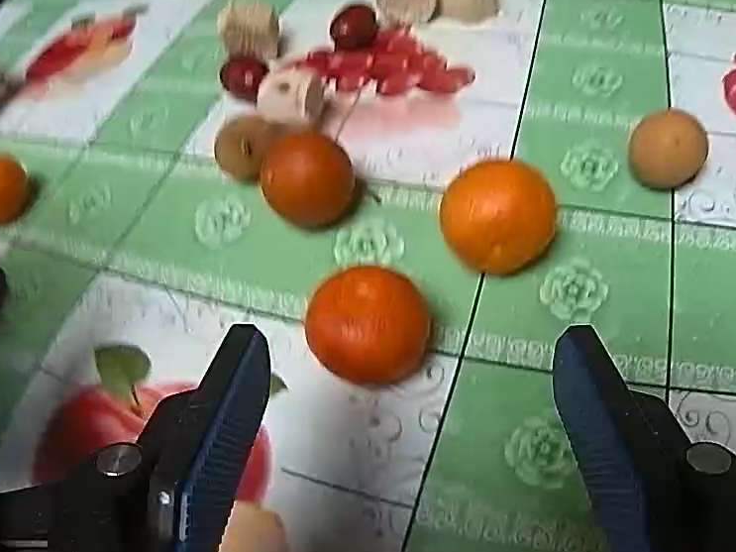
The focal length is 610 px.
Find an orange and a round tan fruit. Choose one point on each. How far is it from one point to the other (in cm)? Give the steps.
Orange: at (497, 207), depth: about 16.6 cm
Round tan fruit: at (669, 145), depth: about 18.2 cm
Gap in the image plane: about 6.2 cm
Depth gap = 18.2 - 16.6 = 1.6 cm
Straight-line distance = sqrt(gap in the image plane^2 + depth gap^2) = sqrt(6.2^2 + 1.6^2) = 6.4 cm
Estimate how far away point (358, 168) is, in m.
0.224
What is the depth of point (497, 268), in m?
0.175
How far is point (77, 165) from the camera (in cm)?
25.4
